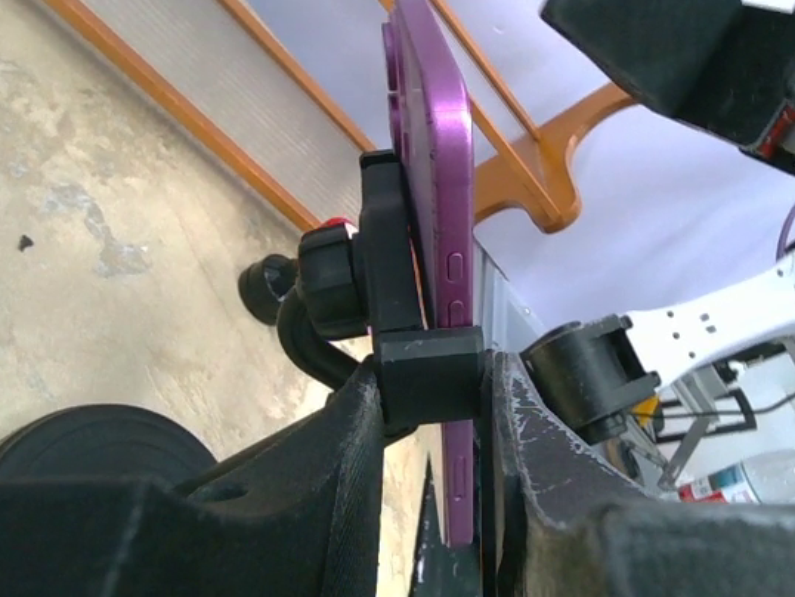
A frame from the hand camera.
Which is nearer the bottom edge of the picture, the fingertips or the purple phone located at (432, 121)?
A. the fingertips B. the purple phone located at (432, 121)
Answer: A
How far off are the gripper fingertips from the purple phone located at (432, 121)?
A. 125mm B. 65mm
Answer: B
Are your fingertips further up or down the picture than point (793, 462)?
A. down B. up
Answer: B
